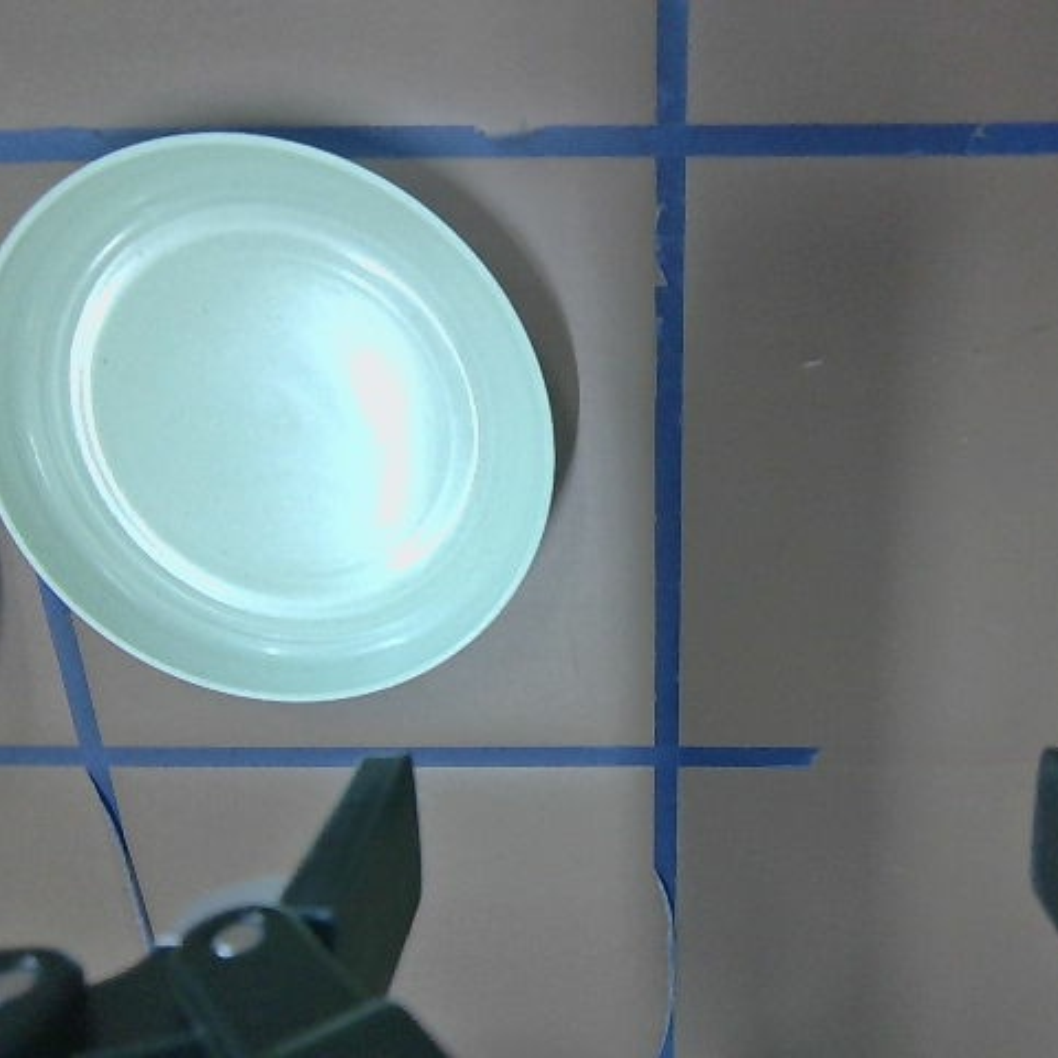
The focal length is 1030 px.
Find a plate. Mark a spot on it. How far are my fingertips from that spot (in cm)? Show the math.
Where the fingertips would meet: pixel (724, 776), depth ≈ 15.9 cm
Plate: pixel (258, 402), depth ≈ 36.2 cm
Forward = object depth − fingertip depth = 36.2 − 15.9 = 20.3 cm
Right of the fingertips ≈ -14.9 cm
Down from the fingertips ≈ -8.2 cm
Distance = √(forward² + right² + down²) = √(20.3² + (-14.9)² + (-8.2)²) = 26.5 cm
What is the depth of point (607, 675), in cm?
40.9
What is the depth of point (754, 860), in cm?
44.4
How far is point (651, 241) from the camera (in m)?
0.346
